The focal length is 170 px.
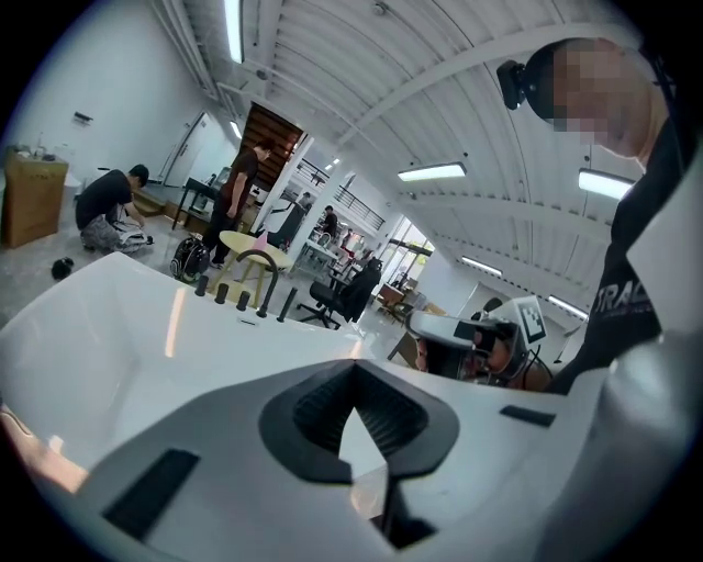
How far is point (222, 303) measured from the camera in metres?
0.61

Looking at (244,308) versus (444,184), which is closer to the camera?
(244,308)

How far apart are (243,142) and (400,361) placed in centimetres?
552.9

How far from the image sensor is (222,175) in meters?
2.71

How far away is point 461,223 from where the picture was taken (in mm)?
3037

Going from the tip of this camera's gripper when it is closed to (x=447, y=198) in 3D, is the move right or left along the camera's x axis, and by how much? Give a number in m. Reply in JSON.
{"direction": "right", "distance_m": 1.663}

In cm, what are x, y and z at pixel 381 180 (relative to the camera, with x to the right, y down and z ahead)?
(63.9, -210.9, 324.9)

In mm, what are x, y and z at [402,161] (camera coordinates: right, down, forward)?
(862, -1990, 2430)

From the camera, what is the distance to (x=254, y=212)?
2799 mm

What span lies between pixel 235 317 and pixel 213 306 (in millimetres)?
107

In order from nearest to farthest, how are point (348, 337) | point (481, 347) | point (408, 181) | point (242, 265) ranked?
point (481, 347) → point (348, 337) → point (242, 265) → point (408, 181)

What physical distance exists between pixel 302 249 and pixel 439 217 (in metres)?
3.16

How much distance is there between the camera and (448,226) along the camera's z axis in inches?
138.66

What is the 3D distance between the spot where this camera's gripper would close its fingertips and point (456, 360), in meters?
0.16

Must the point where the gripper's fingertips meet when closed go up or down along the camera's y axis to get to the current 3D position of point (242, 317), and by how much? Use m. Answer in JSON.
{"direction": "down", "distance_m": 0.125}

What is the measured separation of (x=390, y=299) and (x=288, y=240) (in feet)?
9.60

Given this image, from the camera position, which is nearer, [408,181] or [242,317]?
[242,317]

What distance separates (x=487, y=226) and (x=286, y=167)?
3982mm

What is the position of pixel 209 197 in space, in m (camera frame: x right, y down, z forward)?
(-2.114, -1.201, 1.854)

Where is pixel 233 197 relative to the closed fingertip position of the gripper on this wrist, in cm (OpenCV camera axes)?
(-121.5, -87.9, 126.5)

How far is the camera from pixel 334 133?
96.83 inches

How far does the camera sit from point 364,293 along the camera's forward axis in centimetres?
179.2

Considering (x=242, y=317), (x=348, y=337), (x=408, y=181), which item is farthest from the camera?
(x=408, y=181)

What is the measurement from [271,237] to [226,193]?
1866mm

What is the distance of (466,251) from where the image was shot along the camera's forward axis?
3848 mm

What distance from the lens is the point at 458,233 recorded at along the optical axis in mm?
3475

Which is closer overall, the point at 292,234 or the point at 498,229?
the point at 498,229
